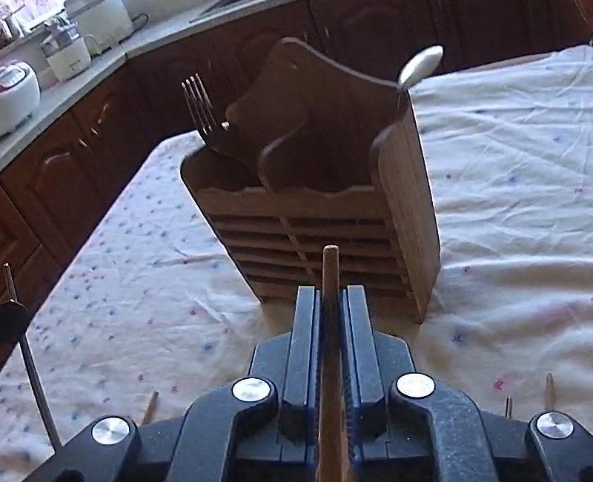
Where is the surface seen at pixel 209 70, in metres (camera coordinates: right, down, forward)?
(-0.302, -0.572, 1.456)

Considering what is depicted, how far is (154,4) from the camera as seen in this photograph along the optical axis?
188.0 cm

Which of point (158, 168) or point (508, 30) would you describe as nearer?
point (158, 168)

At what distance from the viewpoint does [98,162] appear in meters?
1.370

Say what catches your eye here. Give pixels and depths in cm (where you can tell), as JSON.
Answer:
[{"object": "fork", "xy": [197, 110]}, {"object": "wooden chopstick", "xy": [330, 266], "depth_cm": 13.8}, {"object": "spoon", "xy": [423, 66], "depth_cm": 23.7}, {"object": "metal chopstick", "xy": [34, 377]}, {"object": "slatted wooden utensil holder", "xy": [316, 214], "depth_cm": 27.1}]

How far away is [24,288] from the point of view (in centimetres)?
108.6

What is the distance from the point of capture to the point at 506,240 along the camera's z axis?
1.066 feet

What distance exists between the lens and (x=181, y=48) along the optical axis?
1.420 m

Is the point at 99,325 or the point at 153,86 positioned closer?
the point at 99,325

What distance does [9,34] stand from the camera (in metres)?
1.524

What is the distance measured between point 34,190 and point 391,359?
130.0cm

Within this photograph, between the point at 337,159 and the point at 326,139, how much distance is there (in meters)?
0.016

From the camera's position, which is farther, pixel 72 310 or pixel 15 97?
pixel 15 97

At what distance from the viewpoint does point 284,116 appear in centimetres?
30.5

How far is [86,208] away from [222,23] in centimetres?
72.8

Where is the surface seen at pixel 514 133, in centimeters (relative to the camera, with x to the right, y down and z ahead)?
(21.8, -10.3, 41.1)

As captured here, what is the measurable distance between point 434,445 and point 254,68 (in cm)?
148.6

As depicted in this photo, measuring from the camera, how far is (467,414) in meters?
0.070
